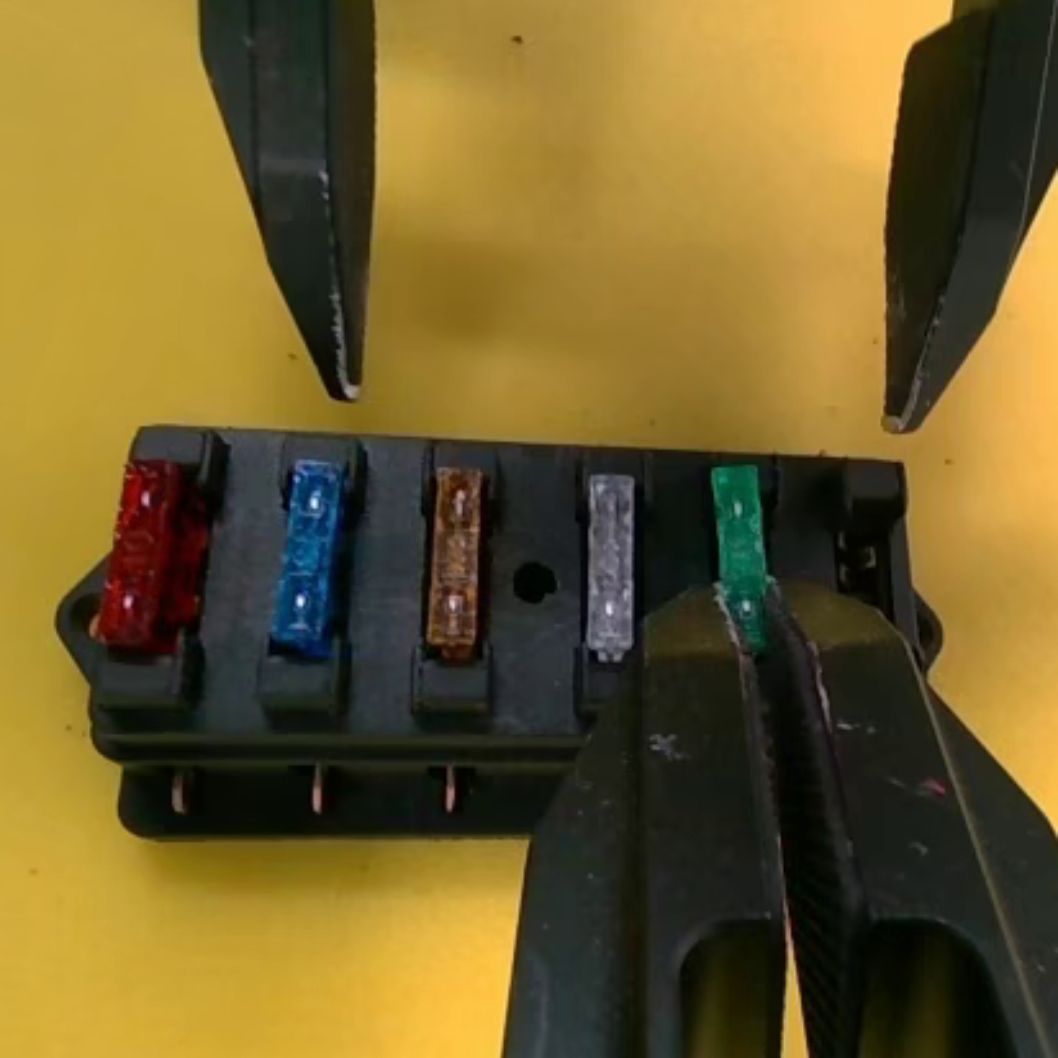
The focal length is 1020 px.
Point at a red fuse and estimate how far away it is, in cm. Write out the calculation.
Pixel: (145, 555)
Edges: (138, 652), (177, 464)
Size in pixels = √((177 - 138)² + (652 - 464)²) = 192 px
True size ≈ 2.0 cm
Distance = focal length · true size / size in pixels = 1020 · 2.0 / 192 = 10.6 cm
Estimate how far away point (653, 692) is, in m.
0.073
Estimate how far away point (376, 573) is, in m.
0.109
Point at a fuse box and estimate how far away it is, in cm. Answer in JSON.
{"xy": [494, 684], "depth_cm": 10.8}
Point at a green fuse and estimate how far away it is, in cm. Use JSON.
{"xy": [733, 522], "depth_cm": 11.2}
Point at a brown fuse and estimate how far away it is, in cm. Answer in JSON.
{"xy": [458, 566], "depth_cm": 10.6}
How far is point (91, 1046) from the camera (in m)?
0.112
